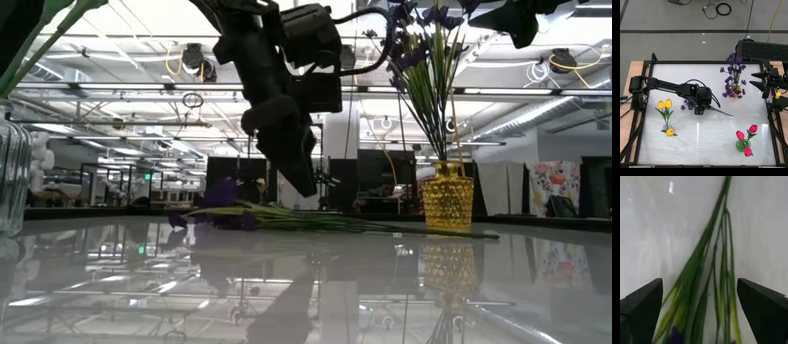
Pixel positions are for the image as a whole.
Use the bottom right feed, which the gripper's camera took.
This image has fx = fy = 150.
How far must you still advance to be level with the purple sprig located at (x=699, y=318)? Still 0.7 inches.
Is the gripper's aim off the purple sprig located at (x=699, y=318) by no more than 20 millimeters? no
